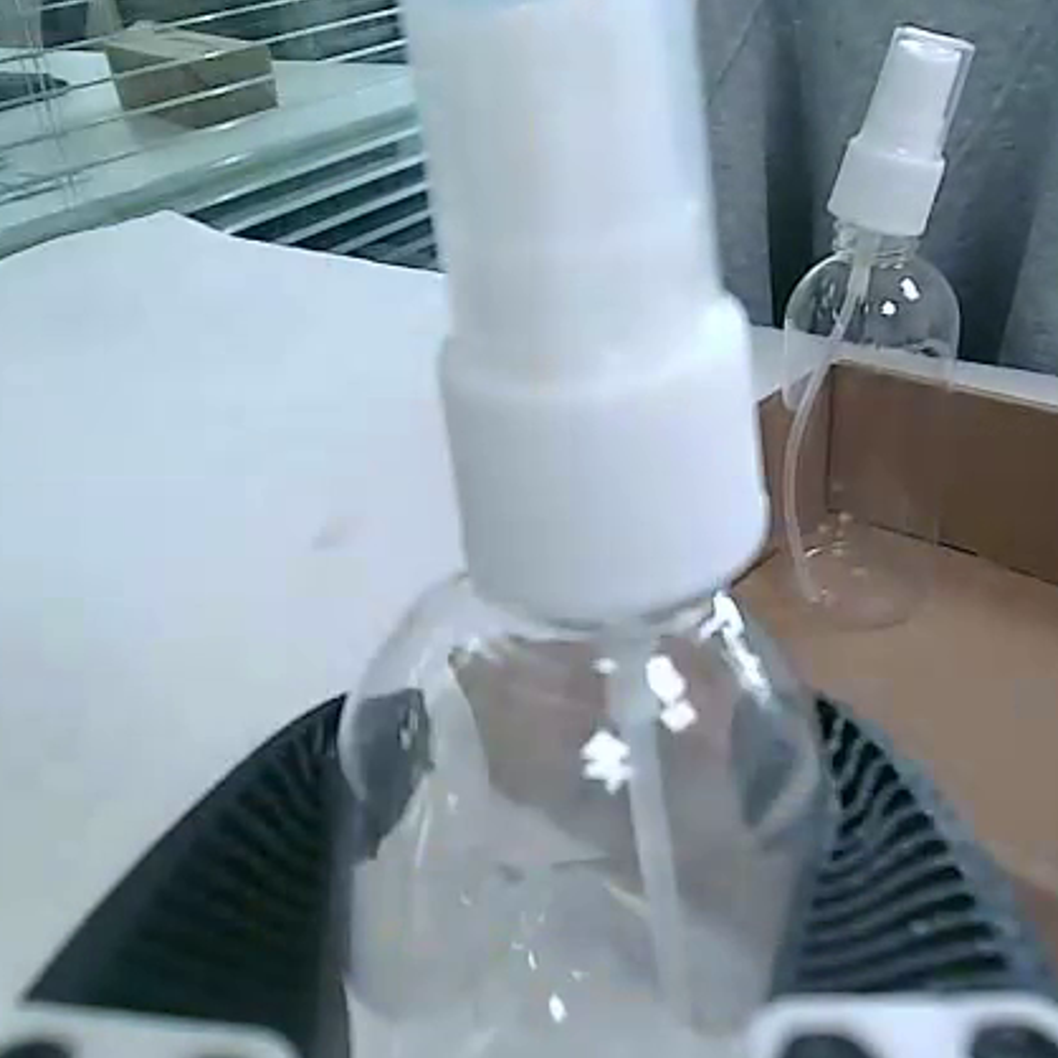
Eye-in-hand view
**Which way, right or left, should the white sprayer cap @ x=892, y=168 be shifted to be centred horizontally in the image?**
left

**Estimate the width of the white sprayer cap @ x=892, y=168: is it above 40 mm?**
nope

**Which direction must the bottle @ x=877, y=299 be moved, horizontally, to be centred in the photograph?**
left

